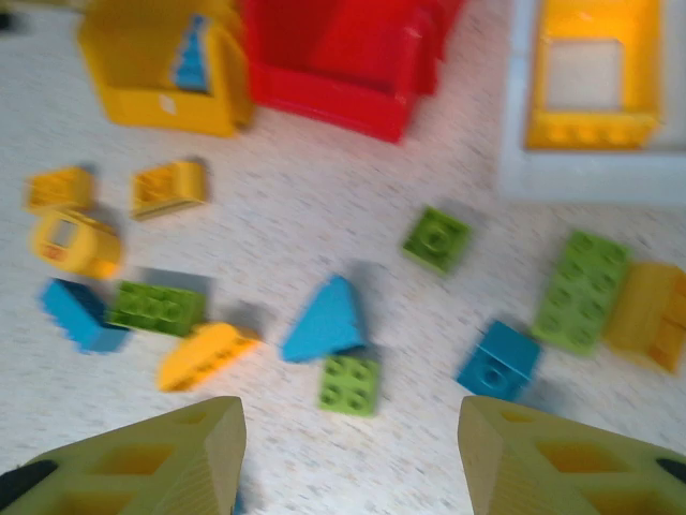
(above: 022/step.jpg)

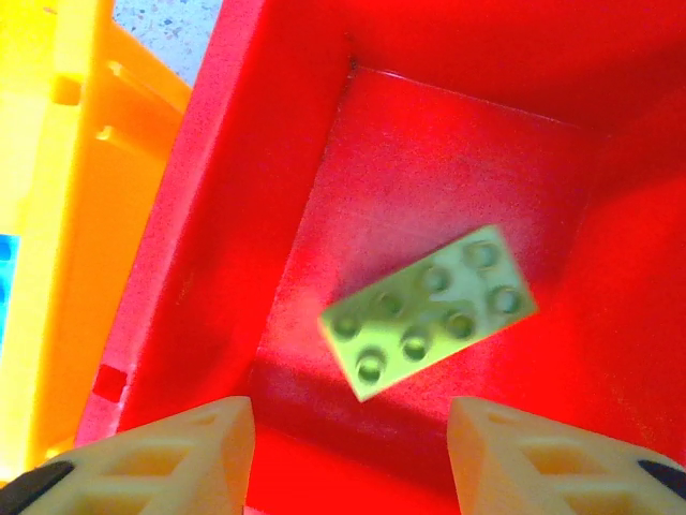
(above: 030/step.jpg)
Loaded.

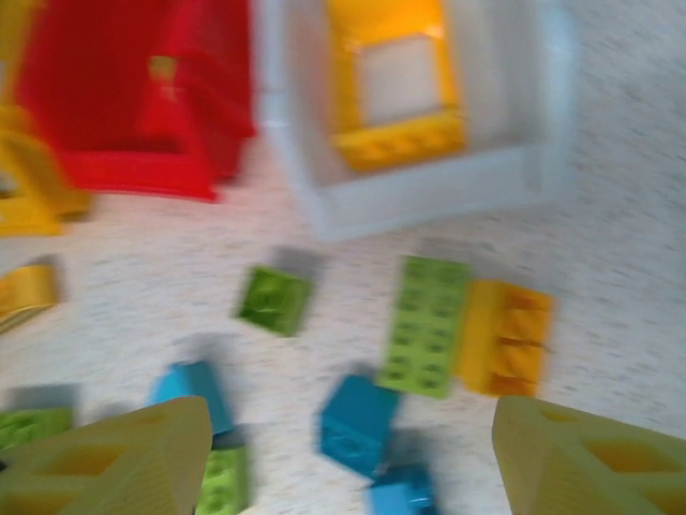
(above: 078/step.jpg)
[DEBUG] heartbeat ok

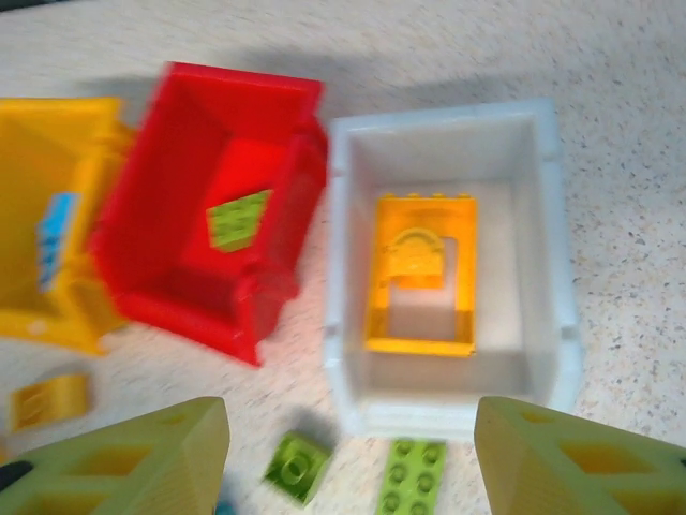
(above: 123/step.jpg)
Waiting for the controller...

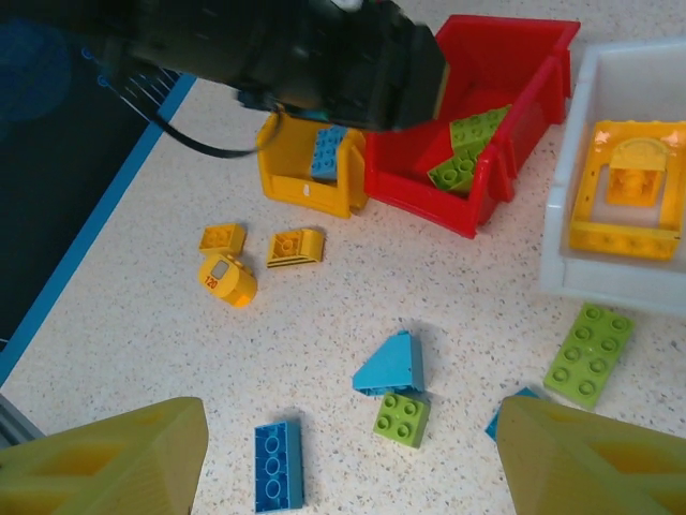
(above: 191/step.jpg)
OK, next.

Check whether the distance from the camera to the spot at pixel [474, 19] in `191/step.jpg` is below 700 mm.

yes

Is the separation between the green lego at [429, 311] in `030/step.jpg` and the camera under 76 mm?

no

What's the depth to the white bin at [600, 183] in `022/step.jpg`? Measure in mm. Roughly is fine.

216

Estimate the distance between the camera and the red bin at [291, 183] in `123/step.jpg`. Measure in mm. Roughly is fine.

247

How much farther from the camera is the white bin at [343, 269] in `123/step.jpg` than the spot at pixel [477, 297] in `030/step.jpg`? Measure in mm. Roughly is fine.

94

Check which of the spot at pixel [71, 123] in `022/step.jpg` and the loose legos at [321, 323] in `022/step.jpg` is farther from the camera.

spot at pixel [71, 123] in `022/step.jpg`

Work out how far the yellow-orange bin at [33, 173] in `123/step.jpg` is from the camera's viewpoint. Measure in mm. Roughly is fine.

347

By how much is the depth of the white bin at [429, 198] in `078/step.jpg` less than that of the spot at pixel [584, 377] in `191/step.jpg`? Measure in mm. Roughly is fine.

78

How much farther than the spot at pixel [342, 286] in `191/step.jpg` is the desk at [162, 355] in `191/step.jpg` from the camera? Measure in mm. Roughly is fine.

64

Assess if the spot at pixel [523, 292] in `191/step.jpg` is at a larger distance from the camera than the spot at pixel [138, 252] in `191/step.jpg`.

no

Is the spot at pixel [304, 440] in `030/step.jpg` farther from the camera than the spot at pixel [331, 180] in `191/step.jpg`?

no

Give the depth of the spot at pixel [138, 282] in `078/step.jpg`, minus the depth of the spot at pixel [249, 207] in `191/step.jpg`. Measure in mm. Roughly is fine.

-234

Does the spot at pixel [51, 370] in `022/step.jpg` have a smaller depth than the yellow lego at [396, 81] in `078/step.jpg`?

no

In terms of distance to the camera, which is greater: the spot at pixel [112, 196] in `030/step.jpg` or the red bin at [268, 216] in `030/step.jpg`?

red bin at [268, 216] in `030/step.jpg`

